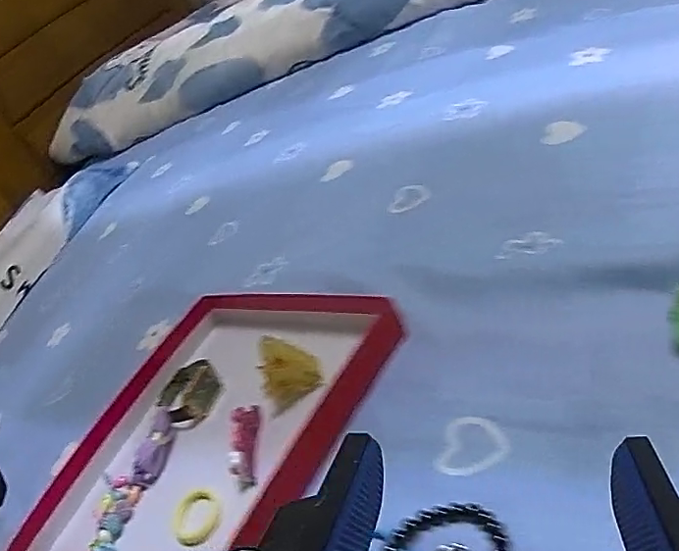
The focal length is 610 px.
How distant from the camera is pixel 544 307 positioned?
0.333 meters

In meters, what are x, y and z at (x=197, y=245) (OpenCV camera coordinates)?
(-0.165, -0.034, 0.686)

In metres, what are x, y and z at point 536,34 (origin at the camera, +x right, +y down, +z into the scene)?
(0.233, -0.305, 0.685)

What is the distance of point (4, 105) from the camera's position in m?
1.348

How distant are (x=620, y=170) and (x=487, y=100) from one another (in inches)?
9.09

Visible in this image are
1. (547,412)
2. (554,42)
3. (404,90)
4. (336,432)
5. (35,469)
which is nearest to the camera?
(547,412)

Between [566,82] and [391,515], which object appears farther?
[566,82]

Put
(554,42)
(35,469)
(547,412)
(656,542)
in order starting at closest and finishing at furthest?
(656,542)
(547,412)
(35,469)
(554,42)

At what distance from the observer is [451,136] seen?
0.561 meters

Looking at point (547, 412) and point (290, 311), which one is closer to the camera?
point (547, 412)

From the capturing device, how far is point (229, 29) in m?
1.214

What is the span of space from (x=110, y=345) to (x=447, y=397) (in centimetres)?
42.9

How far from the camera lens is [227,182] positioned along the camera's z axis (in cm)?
79.8

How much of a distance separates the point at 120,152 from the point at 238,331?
1.037 metres

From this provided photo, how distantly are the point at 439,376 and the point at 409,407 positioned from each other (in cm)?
2.5

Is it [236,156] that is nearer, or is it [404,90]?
[404,90]

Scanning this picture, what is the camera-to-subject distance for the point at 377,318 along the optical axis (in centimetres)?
36.5

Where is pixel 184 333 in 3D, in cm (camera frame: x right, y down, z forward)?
(-13.3, 4.8, 50.4)

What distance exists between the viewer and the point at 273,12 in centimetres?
114.9

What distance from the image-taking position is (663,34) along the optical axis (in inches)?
20.66

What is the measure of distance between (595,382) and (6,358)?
82.1 centimetres

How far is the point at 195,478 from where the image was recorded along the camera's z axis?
0.374 m

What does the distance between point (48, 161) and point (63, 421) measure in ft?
3.603
